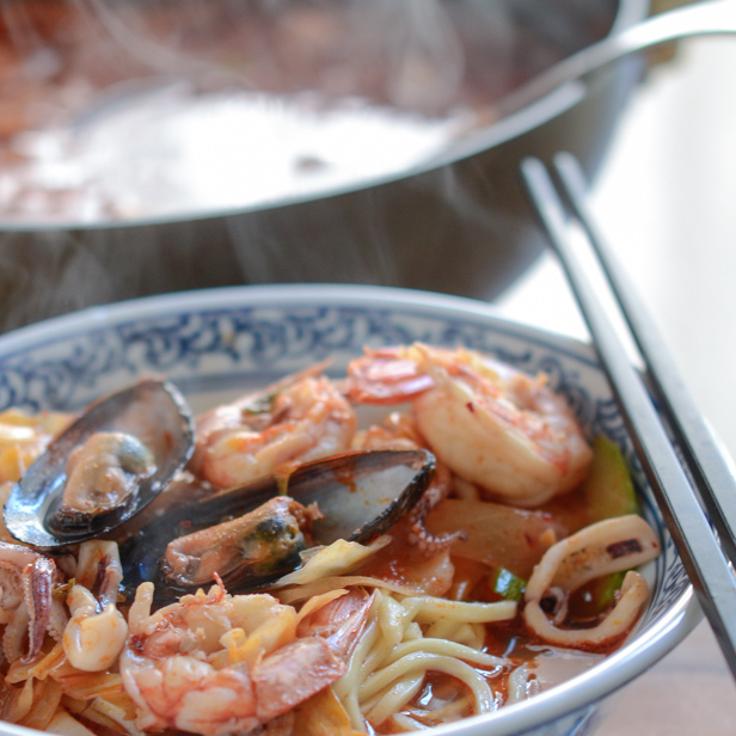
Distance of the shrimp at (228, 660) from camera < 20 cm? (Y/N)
N
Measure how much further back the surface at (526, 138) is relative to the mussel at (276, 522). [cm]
13.2 cm
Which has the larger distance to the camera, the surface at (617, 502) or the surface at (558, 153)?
the surface at (558, 153)
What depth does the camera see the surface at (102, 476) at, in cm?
35.2 cm
